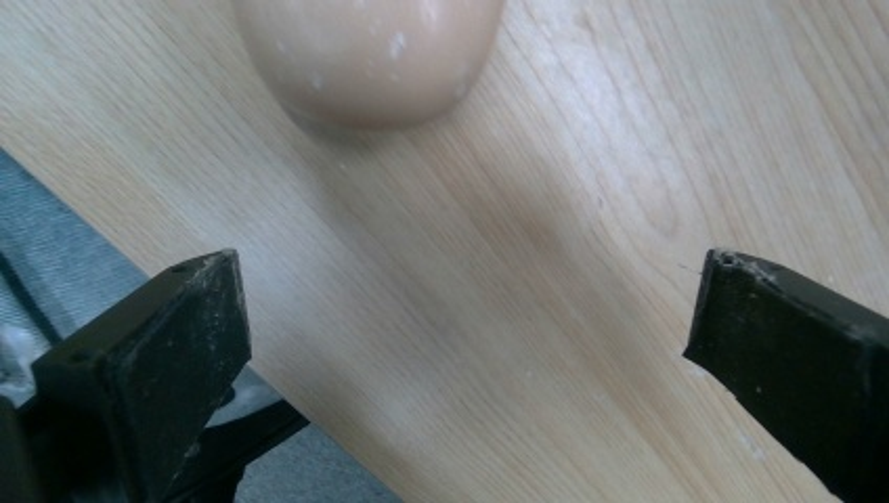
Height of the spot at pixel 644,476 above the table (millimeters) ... 0
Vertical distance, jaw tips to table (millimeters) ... 20
